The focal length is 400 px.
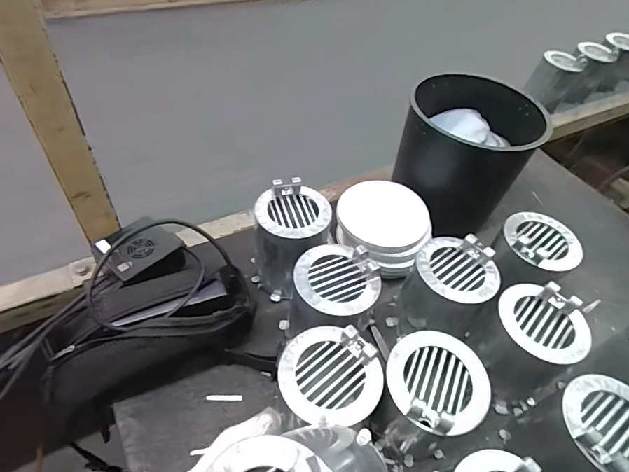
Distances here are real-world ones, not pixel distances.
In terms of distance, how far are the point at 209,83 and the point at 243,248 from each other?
953 mm

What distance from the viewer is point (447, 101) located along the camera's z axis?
24.08 inches

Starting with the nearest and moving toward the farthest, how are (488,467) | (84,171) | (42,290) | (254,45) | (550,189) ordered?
(488,467), (84,171), (42,290), (550,189), (254,45)

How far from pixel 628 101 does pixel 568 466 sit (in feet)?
3.329

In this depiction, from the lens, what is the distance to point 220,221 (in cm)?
59.3

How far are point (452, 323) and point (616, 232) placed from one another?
1.420 feet

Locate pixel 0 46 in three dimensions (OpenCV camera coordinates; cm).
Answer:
(-24.4, -14.7, 31.3)

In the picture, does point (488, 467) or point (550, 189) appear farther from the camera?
point (550, 189)

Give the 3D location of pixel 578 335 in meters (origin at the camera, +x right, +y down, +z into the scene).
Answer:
(0.258, 0.098, 0.394)

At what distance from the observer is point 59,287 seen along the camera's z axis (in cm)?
49.6

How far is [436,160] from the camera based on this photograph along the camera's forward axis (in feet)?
1.750

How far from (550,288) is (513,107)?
0.294 metres

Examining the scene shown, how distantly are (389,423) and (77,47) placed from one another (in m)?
1.223

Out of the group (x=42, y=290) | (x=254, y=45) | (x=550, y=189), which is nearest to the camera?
(x=42, y=290)

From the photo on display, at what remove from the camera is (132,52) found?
113.4cm

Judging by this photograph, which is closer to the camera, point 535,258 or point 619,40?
point 535,258

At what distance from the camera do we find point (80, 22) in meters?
1.047

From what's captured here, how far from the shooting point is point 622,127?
76.87 inches

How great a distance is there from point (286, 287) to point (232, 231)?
137mm

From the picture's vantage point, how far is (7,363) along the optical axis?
410 mm

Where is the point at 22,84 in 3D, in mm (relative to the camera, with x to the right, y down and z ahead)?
(-244, -127, 336)

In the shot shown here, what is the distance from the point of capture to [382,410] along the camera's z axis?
0.408 metres

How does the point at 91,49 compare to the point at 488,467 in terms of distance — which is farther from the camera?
the point at 91,49
